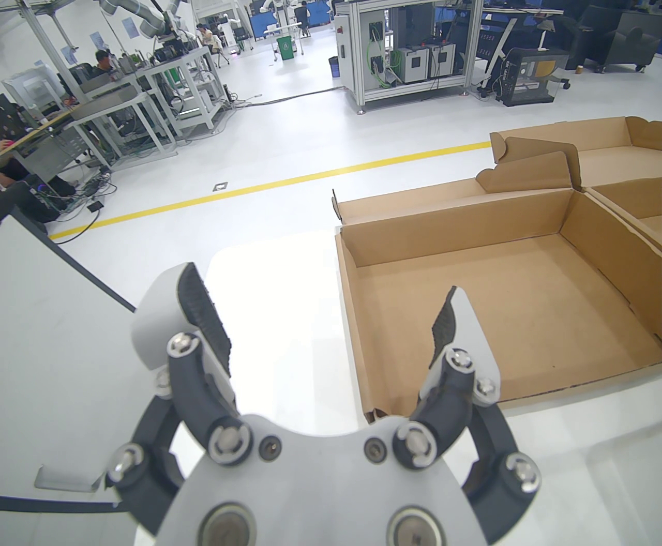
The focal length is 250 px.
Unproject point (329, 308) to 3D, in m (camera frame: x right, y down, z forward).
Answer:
(0.009, 0.044, 0.335)

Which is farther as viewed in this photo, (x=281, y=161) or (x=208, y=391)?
(x=281, y=161)

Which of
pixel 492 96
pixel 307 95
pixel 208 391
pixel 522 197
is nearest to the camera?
pixel 208 391

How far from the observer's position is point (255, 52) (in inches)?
215.80

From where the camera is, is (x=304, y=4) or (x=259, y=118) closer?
(x=259, y=118)

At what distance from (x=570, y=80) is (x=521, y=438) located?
169.77 inches

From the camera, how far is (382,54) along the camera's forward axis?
91.99 inches

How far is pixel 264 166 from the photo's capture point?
226.6cm

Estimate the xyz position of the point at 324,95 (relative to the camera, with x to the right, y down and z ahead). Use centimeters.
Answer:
(1.8, -247.7, 330.5)

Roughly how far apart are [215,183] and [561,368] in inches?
99.65

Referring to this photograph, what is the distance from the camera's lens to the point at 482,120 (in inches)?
83.39

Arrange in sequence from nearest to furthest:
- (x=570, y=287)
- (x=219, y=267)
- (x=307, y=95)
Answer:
(x=570, y=287) → (x=219, y=267) → (x=307, y=95)

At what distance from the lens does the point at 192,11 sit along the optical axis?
3.804 meters

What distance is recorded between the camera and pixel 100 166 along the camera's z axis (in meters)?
3.210

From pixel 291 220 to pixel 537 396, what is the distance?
5.225 feet

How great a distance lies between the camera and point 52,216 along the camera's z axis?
244.5 centimetres

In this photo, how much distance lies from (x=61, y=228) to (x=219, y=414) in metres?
3.479

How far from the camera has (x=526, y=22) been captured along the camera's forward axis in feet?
6.683

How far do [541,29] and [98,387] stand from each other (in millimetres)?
3801

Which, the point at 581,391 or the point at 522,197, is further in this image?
the point at 522,197

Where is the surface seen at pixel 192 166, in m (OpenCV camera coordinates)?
(-1.405, -1.176, 2.597)

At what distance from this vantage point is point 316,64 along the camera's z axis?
4.409 metres

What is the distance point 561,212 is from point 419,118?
2581mm
